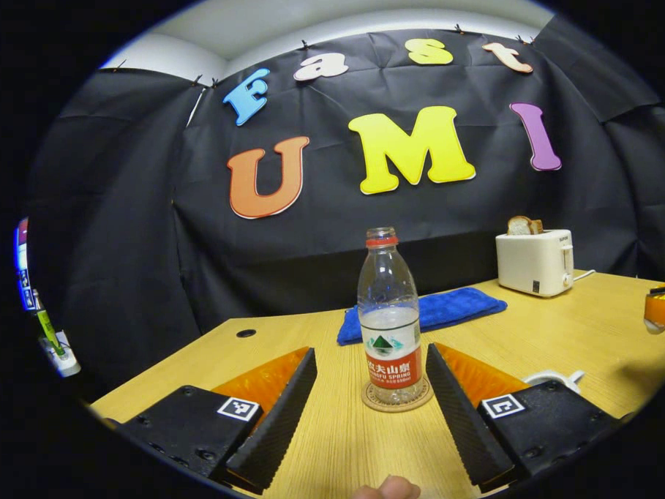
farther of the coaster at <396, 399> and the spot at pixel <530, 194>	the spot at pixel <530, 194>
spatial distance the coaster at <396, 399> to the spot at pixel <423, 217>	0.53 meters
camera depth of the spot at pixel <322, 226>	0.68 meters
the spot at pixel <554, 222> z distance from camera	0.50 meters
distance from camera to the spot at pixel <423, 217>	0.61 meters
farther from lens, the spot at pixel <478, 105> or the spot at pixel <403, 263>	the spot at pixel <478, 105>
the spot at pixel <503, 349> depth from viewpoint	0.26 meters
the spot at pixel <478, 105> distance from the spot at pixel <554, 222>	0.53 meters
